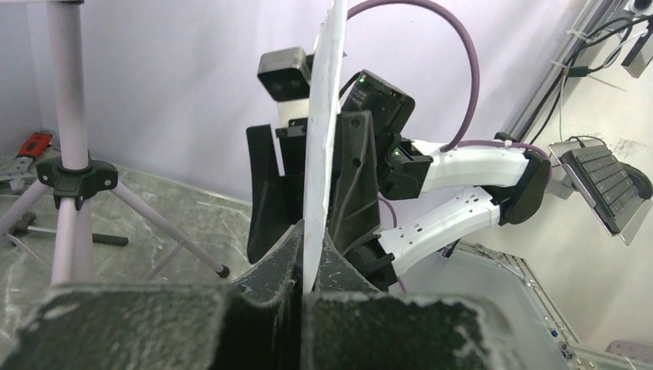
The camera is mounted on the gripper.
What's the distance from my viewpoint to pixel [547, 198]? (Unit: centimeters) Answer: About 101.0 cm
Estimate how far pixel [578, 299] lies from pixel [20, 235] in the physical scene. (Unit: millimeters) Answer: About 1664 mm
